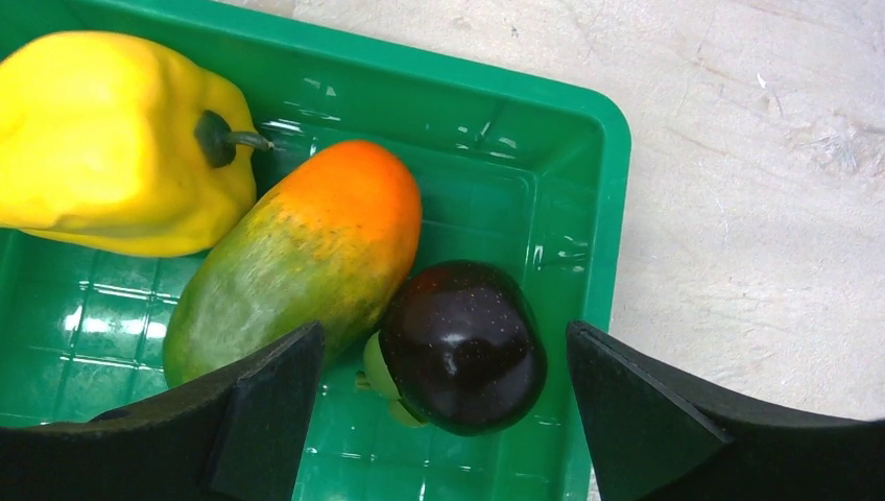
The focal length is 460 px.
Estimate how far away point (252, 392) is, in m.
0.095
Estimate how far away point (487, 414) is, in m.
0.154
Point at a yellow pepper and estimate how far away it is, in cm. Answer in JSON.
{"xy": [115, 146], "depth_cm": 12.9}
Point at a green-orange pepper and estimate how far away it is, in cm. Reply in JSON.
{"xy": [303, 261], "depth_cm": 14.9}
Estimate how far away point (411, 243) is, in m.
0.176
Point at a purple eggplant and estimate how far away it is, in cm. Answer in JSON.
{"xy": [464, 344], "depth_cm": 15.0}
